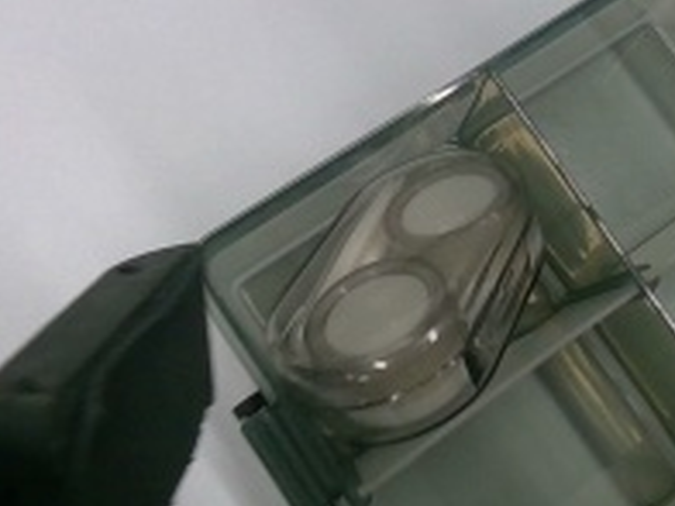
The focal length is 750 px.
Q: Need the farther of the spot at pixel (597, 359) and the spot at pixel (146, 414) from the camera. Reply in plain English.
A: The spot at pixel (597, 359).
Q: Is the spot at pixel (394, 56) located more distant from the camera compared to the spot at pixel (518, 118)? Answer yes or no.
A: Yes.
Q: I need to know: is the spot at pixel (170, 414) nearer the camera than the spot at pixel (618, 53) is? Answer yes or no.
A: Yes.
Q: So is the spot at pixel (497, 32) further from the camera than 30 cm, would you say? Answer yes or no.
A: No.
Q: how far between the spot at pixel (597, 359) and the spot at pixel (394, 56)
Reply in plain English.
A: I get 8.6 cm.
